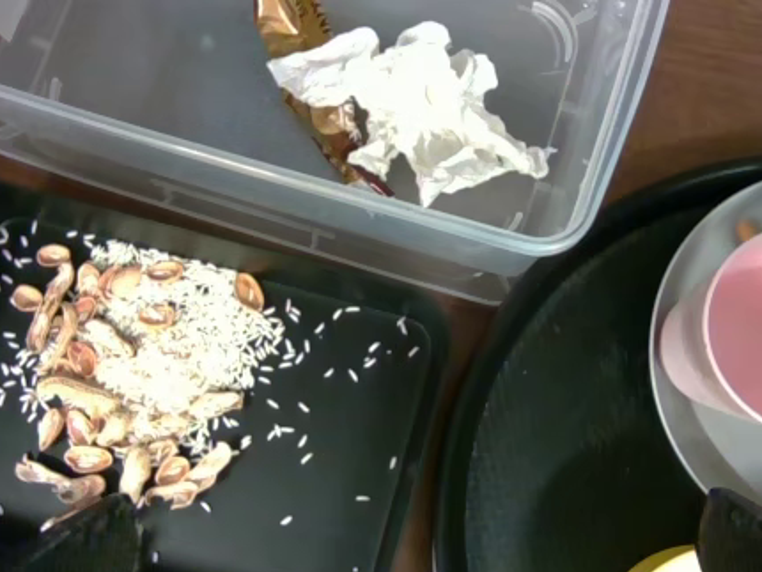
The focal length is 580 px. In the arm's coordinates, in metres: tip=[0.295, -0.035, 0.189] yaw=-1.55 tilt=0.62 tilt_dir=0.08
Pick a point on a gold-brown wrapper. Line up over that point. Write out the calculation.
Gold-brown wrapper: pixel (303, 32)
Where the gripper would land: (438, 454)
Offset right in the image: about -0.072 m
Offset up in the image: about 0.217 m
Image right, in the arm's axes = (cos(yaw), sin(yaw)) = (cos(-1.55), sin(-1.55)) = (0.021, -1.000)
Image up, in the arm's axes = (-sin(yaw), cos(yaw)) = (1.000, 0.021)
Move = offset right * image right + offset up * image up = -0.072 * (0.021, -1.000) + 0.217 * (1.000, 0.021) = (0.215, 0.077) m
Goal = tip + move = (0.295, -0.035) + (0.215, 0.077) = (0.510, 0.042) m
Distance to move = sqrt(0.215^2 + 0.077^2) = 0.228 m
Lined up to begin with (within 0.02 m)? 0.228 >= 0.02, so no
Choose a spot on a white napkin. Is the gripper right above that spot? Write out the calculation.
White napkin: pixel (417, 87)
Where the gripper would land: (438, 454)
Offset right in the image: about -0.010 m
Offset up in the image: about 0.170 m
Image right, in the arm's axes = (cos(yaw), sin(yaw)) = (cos(-1.55), sin(-1.55)) = (0.021, -1.000)
Image up, in the arm's axes = (-sin(yaw), cos(yaw)) = (1.000, 0.021)
Move = offset right * image right + offset up * image up = -0.010 * (0.021, -1.000) + 0.170 * (1.000, 0.021) = (0.170, 0.014) m
Goal = tip + move = (0.295, -0.035) + (0.170, 0.014) = (0.465, -0.021) m
Distance to move = sqrt(0.170^2 + 0.014^2) = 0.171 m
Lined up (within 0.02 m)? 0.171 >= 0.02, so no
